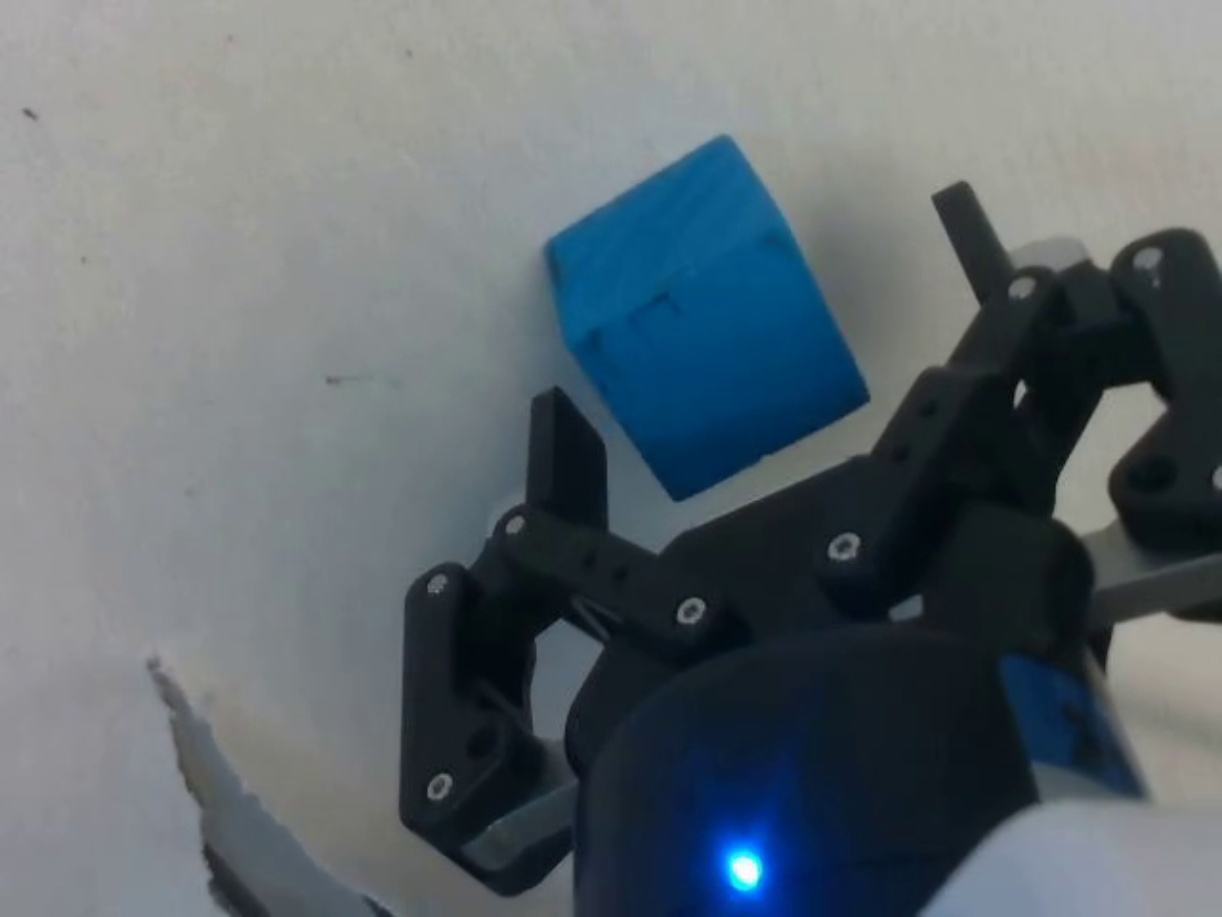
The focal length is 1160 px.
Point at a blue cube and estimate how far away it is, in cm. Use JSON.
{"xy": [697, 323], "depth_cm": 22.6}
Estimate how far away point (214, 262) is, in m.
0.26
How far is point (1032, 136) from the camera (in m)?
0.27
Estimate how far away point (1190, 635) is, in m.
0.37
